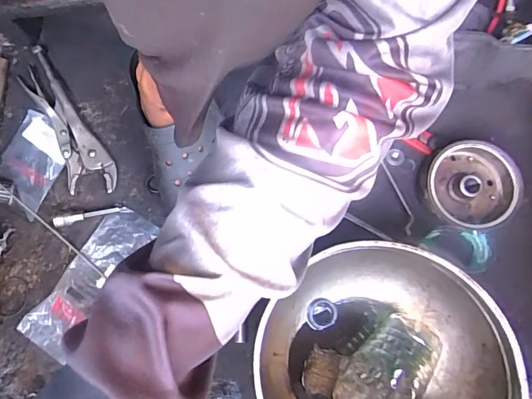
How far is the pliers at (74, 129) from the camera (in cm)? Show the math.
Opposite edges: (42, 46), (109, 194)
True size across the view ≈ 23.3 cm
Apparent size = sqrt((109 - 42)^2 + (194 - 46)^2) = 162 px
Focal length ≈ 430 px
Distance = focal length * true size / apparent size = 430 * 23.3 / 162 = 61.8 cm
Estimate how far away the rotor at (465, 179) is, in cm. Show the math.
Opposite edges: (421, 185), (522, 185)
True size across the view ≈ 12.5 cm
Apparent size = 522 - 421 = 101 px
Distance = focal length * true size / apparent size = 430 * 12.5 / 101 = 53.2 cm
